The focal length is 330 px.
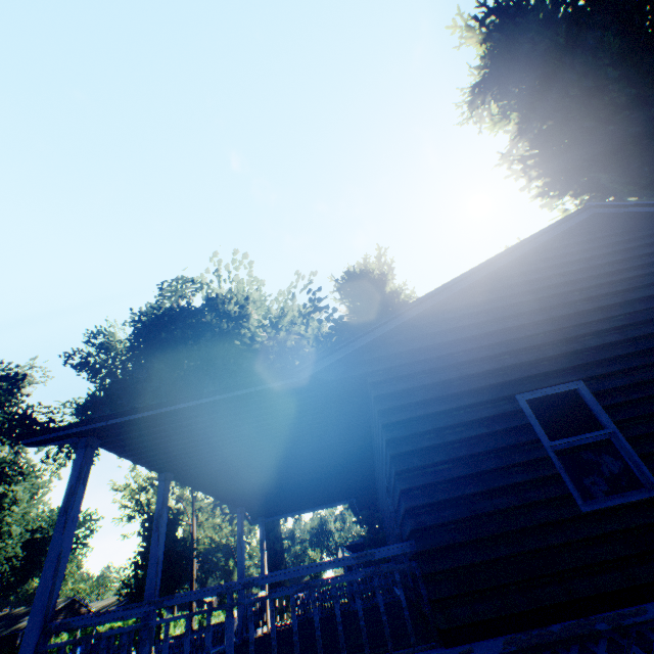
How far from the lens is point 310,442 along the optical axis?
7715 mm

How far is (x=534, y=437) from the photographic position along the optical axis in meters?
4.60

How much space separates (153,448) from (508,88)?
2099 centimetres

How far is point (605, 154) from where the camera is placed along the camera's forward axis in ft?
38.0

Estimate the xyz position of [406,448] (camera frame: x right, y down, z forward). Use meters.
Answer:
(1.15, 1.76, 4.75)

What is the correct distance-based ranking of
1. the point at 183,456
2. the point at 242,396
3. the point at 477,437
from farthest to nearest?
the point at 183,456 → the point at 242,396 → the point at 477,437

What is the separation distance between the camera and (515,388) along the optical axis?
199 inches

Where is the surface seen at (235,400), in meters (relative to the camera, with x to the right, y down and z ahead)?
(-1.46, 1.16, 5.20)

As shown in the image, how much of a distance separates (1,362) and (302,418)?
107 ft

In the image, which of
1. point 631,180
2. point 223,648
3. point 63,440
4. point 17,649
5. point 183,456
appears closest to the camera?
point 63,440

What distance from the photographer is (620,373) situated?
16.3 ft

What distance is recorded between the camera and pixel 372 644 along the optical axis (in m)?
5.07

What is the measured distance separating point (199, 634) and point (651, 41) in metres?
32.4

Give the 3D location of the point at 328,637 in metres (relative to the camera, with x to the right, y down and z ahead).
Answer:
(0.03, 6.40, 6.75)

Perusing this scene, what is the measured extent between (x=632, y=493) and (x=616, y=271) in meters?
4.04

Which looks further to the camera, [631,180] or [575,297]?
[631,180]

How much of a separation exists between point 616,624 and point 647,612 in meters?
0.35

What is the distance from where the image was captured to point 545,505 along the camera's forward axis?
13.5ft

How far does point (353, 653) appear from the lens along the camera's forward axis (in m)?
4.74

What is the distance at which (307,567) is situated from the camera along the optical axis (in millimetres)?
4117

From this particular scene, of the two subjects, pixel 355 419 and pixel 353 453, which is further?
pixel 353 453

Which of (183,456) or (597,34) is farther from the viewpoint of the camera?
(597,34)

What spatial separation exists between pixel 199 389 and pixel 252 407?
19.0 metres
